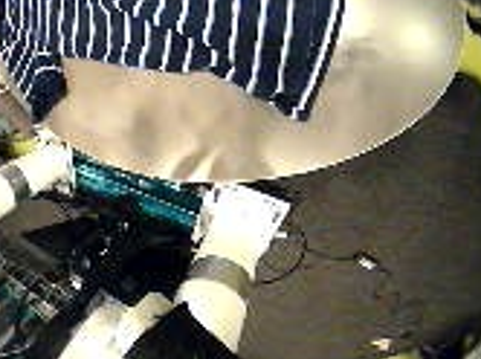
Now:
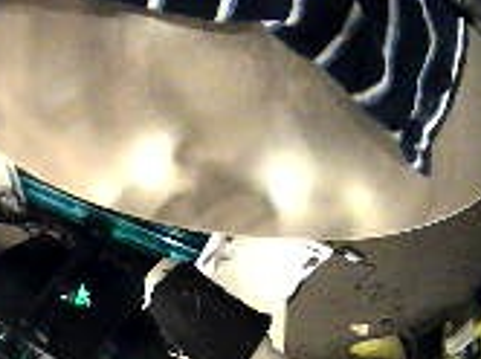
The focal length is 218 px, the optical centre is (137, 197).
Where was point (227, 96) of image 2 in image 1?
[191, 104]
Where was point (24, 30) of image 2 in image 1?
[96, 72]
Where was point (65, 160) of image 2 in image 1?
[114, 144]
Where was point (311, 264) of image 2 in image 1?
[278, 217]
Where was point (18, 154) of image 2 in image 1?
[84, 143]
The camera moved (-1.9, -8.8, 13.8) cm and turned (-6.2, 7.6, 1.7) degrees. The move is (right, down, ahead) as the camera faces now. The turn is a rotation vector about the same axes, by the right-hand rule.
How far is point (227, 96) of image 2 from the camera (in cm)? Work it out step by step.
Same point in image 1: (191, 104)
Lens distortion: too large to triangulate
Estimated depth: about 10.9 cm
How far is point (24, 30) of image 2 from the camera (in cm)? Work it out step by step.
Same point in image 1: (96, 72)
Lens distortion: too large to triangulate
Estimated depth: about 12.8 cm
